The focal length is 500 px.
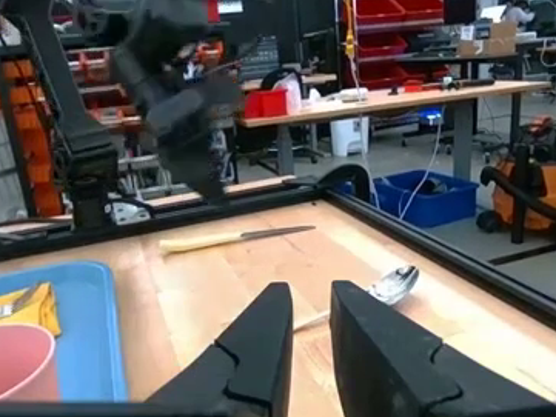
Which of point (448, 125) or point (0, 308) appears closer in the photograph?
point (0, 308)

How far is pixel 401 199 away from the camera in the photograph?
263.2cm

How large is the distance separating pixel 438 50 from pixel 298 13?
1.01 m

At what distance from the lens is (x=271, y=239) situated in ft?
2.17

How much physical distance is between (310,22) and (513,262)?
7.358 feet

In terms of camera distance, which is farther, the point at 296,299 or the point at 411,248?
the point at 411,248

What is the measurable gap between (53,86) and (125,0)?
22.4 centimetres

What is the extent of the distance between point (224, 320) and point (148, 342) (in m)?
0.07

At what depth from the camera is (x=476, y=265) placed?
20.34 inches

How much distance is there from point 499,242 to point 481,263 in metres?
2.03

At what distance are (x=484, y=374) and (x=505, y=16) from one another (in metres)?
3.96

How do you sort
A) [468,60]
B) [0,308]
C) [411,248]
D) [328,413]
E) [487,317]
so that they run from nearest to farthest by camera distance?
[328,413] → [487,317] → [0,308] → [411,248] → [468,60]

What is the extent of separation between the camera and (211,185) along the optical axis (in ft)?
1.71

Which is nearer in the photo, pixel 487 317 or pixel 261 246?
pixel 487 317

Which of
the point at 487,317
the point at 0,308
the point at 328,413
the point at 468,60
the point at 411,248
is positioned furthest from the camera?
the point at 468,60

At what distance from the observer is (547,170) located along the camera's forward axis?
2.23 meters

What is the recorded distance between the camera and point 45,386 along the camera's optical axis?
24.1 centimetres

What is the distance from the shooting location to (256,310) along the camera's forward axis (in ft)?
0.29

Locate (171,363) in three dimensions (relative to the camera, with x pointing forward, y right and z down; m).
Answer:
(0.418, -0.090, 0.132)

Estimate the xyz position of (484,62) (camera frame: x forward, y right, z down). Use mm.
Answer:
(3382, 1371, -975)

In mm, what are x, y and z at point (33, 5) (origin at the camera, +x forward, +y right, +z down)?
(655, -329, -273)

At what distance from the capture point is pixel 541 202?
224.0 centimetres

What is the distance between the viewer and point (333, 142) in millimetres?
3557
